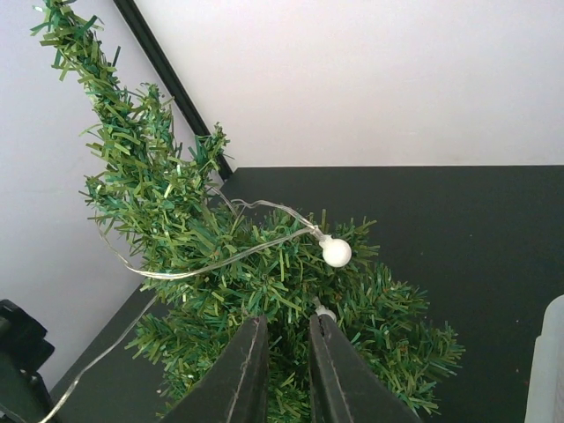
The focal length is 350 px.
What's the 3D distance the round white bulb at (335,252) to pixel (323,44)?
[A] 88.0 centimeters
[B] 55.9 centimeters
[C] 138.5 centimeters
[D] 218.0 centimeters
[B] 55.9 centimeters
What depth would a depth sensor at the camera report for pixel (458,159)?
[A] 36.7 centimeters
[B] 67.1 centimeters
[B] 67.1 centimeters
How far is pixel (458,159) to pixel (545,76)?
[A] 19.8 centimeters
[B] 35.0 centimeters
[A] 19.8 centimeters
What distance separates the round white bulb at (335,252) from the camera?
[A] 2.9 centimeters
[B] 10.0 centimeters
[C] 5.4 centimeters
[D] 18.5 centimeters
[D] 18.5 centimeters
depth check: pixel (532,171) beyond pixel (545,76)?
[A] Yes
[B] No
[A] Yes
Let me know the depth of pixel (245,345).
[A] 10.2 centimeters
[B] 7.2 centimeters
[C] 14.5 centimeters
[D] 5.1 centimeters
[B] 7.2 centimeters
